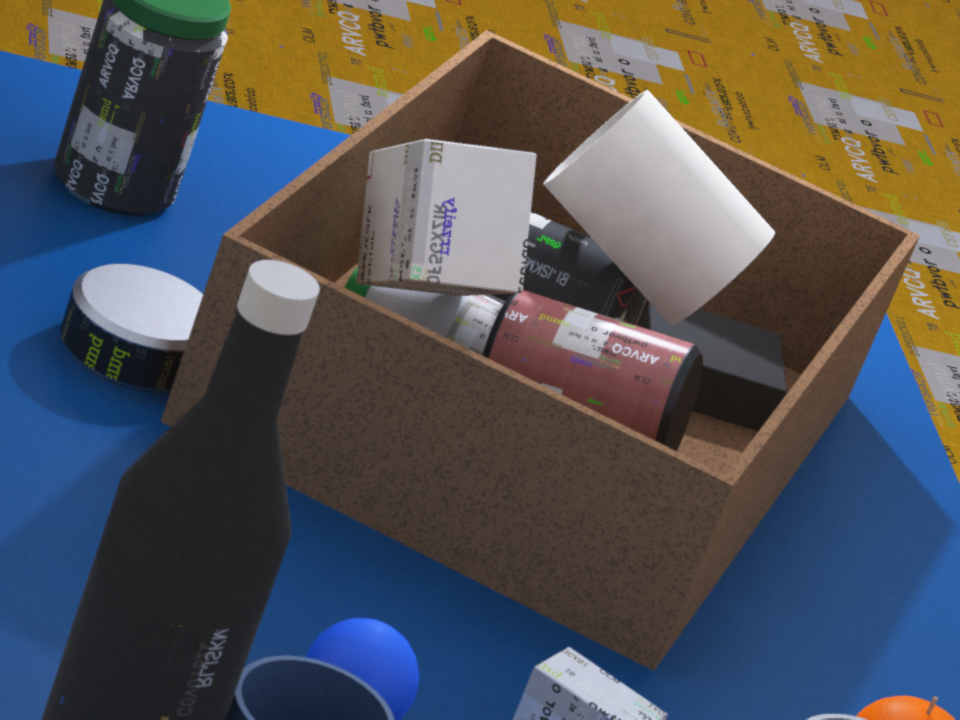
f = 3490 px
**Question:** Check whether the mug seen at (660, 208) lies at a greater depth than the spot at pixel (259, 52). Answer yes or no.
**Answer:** No

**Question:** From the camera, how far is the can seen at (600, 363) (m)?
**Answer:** 1.89 m

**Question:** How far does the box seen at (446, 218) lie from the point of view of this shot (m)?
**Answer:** 1.87 m

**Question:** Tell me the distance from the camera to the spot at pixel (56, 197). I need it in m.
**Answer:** 2.07 m

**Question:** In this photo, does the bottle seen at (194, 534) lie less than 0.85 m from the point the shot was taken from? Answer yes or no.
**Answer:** No

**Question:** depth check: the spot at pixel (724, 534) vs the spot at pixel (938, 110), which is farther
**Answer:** The spot at pixel (938, 110)

